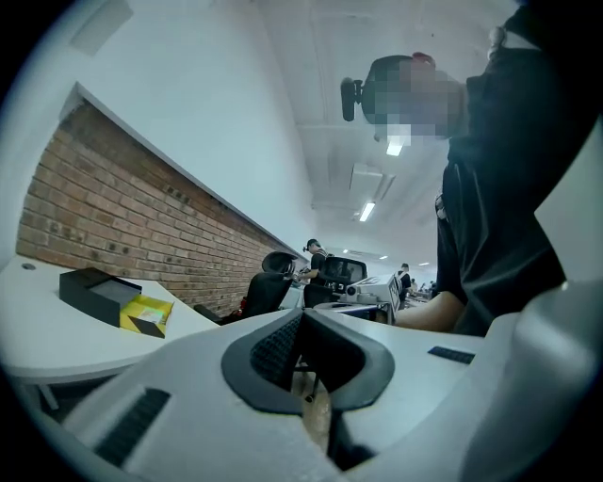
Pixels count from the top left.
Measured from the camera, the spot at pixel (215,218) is 110 centimetres away.
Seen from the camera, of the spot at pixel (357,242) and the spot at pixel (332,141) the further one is the spot at pixel (357,242).
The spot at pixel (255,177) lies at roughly 133 centimetres from the camera.
